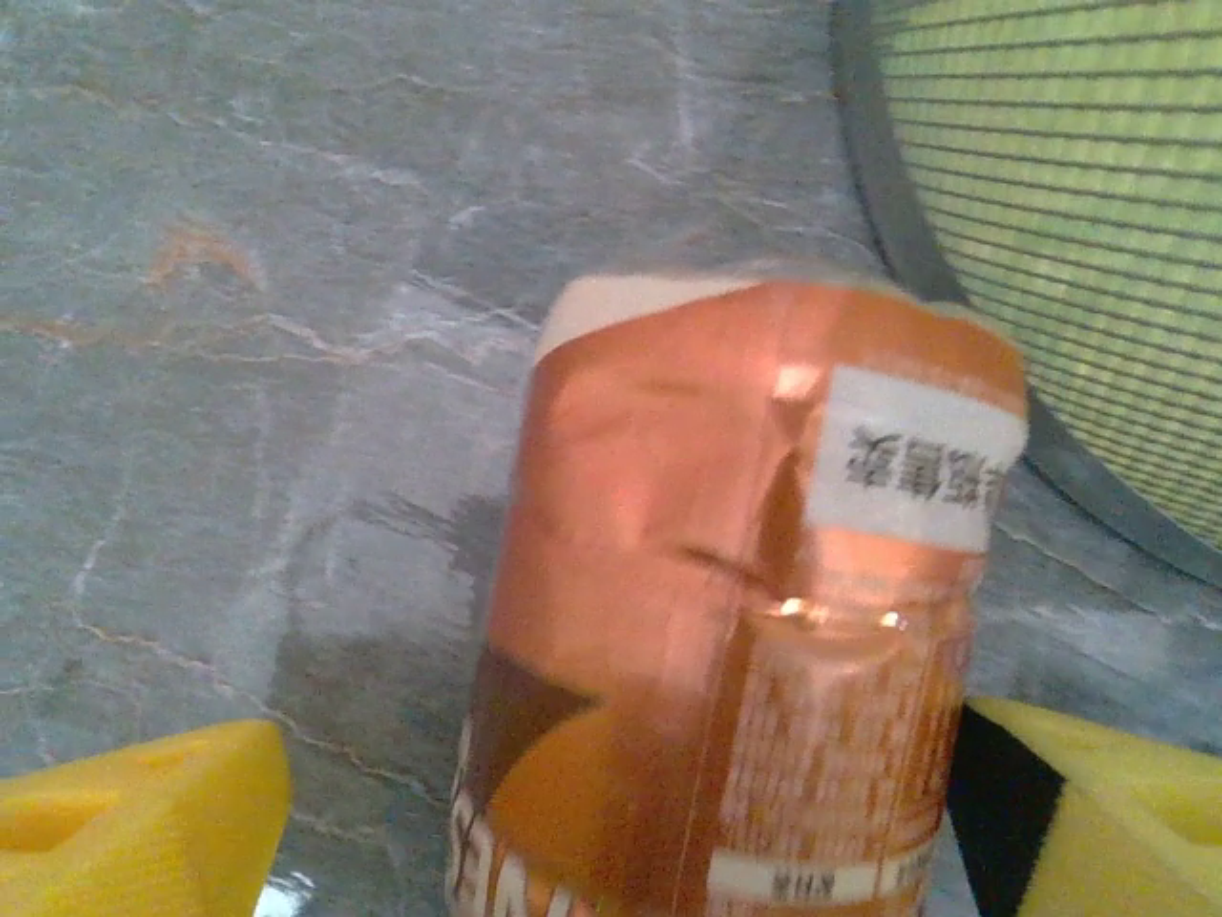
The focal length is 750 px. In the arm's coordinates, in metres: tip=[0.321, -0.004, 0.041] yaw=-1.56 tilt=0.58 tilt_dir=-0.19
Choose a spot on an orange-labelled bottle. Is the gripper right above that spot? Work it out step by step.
Orange-labelled bottle: at (745, 631)
Where the gripper would land: (611, 738)
Offset right in the image ≈ 0.009 m
Offset up in the image ≈ 0.016 m
Image right, in the arm's axes = (cos(yaw), sin(yaw)) = (cos(-1.56), sin(-1.56)) = (0.011, -1.000)
Image up, in the arm's axes = (-sin(yaw), cos(yaw)) = (1.000, 0.011)
Move = offset right * image right + offset up * image up = 0.009 * (0.011, -1.000) + 0.016 * (1.000, 0.011) = (0.016, -0.009) m
Goal = tip + move = (0.321, -0.004) + (0.016, -0.009) = (0.337, -0.013) m
Distance to move = sqrt(0.016^2 + (-0.009)^2) = 0.018 m
Lined up (within 0.02 m)? 0.018 < 0.02, so yes
